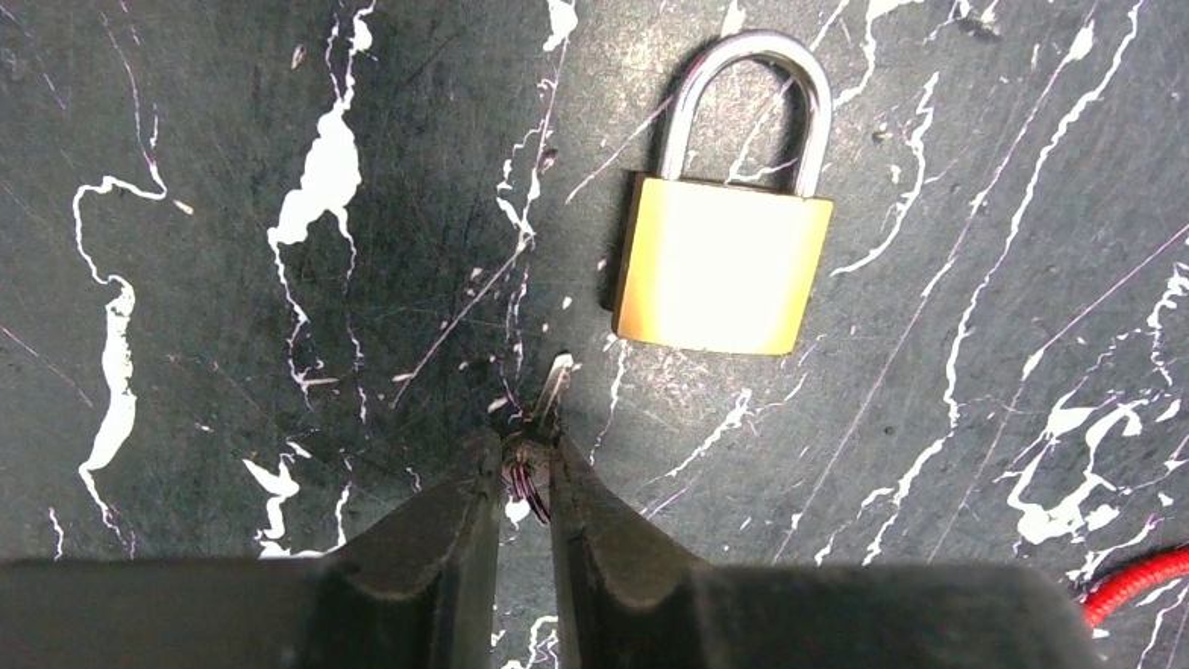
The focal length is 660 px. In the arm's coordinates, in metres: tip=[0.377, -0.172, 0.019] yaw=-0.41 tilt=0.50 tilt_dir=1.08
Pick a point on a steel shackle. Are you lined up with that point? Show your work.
Steel shackle: at (771, 46)
Where the gripper would land: (523, 448)
Offset right in the picture ~ 0.044 m
Offset up in the picture ~ 0.082 m
Picture right, in the arm's axes = (cos(yaw), sin(yaw)) = (cos(-0.41), sin(-0.41)) = (0.917, -0.399)
Picture up, in the arm's axes = (-sin(yaw), cos(yaw)) = (0.399, 0.917)
Move = offset right * picture right + offset up * picture up = 0.044 * (0.917, -0.399) + 0.082 * (0.399, 0.917) = (0.073, 0.058) m
Goal = tip + move = (0.377, -0.172) + (0.073, 0.058) = (0.450, -0.114) m
Length of the move = sqrt(0.073**2 + 0.058**2) = 0.093 m
Lined up (within 0.02 m)? 0.093 >= 0.02, so no
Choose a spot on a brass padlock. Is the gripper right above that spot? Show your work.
Brass padlock: at (722, 241)
Where the gripper would land: (523, 448)
Offset right in the picture ~ 0.036 m
Offset up in the picture ~ 0.050 m
Picture right, in the arm's axes = (cos(yaw), sin(yaw)) = (cos(-0.41), sin(-0.41)) = (0.917, -0.399)
Picture up, in the arm's axes = (-sin(yaw), cos(yaw)) = (0.399, 0.917)
Move = offset right * picture right + offset up * picture up = 0.036 * (0.917, -0.399) + 0.050 * (0.399, 0.917) = (0.053, 0.031) m
Goal = tip + move = (0.377, -0.172) + (0.053, 0.031) = (0.430, -0.141) m
Length of the move = sqrt(0.053**2 + 0.031**2) = 0.061 m
Lined up (within 0.02 m)? 0.061 >= 0.02, so no
